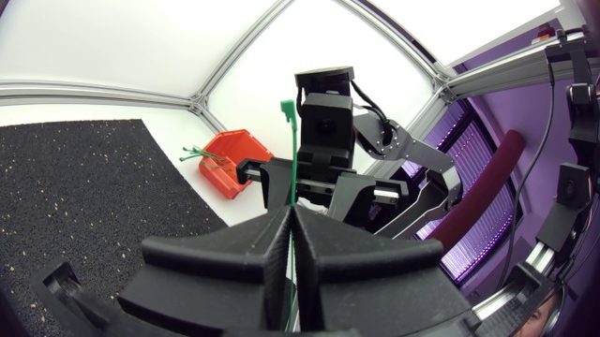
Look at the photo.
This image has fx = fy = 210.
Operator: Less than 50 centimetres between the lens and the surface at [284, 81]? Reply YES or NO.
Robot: NO
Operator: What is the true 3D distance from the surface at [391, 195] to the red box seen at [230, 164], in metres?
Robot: Looks like 0.614 metres.
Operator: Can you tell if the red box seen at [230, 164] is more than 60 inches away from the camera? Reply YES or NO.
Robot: NO
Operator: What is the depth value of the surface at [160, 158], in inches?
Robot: Close to 17.2 inches.
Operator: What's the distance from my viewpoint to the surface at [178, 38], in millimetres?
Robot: About 520 millimetres from the camera.
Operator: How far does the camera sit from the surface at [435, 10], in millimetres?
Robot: Roughly 397 millimetres from the viewpoint.
